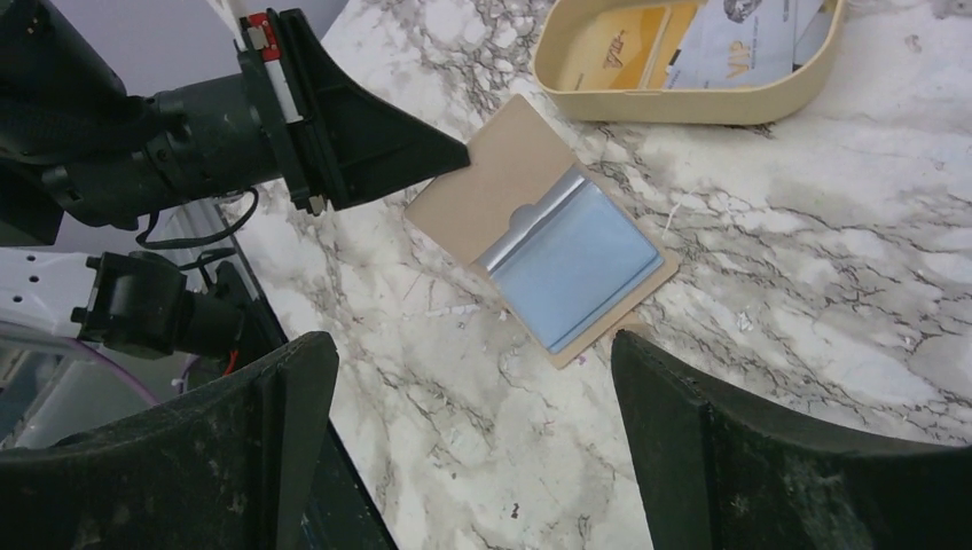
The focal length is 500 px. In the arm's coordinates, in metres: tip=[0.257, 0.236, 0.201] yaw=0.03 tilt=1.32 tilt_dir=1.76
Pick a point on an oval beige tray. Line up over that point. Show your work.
Oval beige tray: at (754, 105)
Spot straight below the gripper: (642, 413)
Error right in the image: about 0.096 m
Error up in the image: about 0.161 m
Image right, in the arm's axes = (cos(yaw), sin(yaw)) = (cos(0.03), sin(0.03)) = (1.000, 0.030)
Image up, in the arm's axes = (-sin(yaw), cos(yaw)) = (-0.030, 1.000)
Move = error right * image right + error up * image up = 0.096 * (1.000, 0.030) + 0.161 * (-0.030, 1.000) = (0.091, 0.164) m
New position = tip + move = (0.257, 0.236) + (0.091, 0.164) = (0.348, 0.400) m
Length of the move = sqrt(0.091^2 + 0.164^2) = 0.188 m
Lined up to begin with (within 0.02 m)? 0.188 >= 0.02, so no
